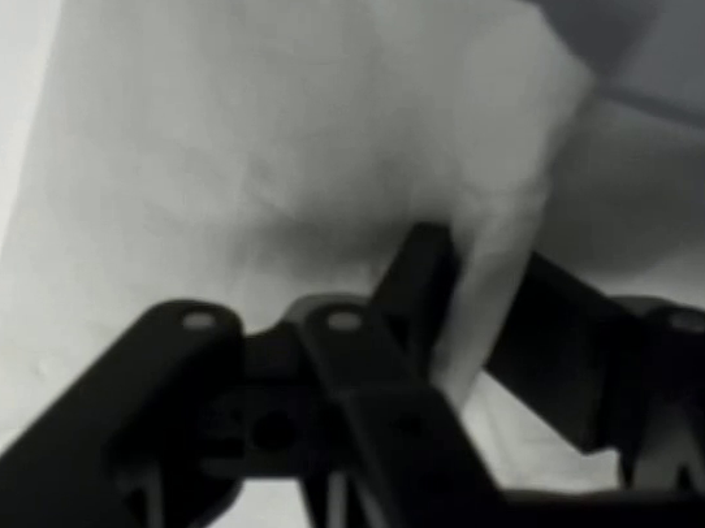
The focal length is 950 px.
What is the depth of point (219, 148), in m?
0.160
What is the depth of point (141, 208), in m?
0.164
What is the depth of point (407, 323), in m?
0.133
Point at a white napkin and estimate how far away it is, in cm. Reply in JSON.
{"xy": [303, 95], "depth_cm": 15.7}
